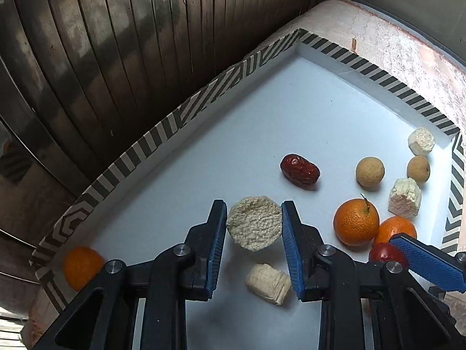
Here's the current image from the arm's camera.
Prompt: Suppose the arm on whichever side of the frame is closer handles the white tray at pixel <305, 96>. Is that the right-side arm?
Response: yes

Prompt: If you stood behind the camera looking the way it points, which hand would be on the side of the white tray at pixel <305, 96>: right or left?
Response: right

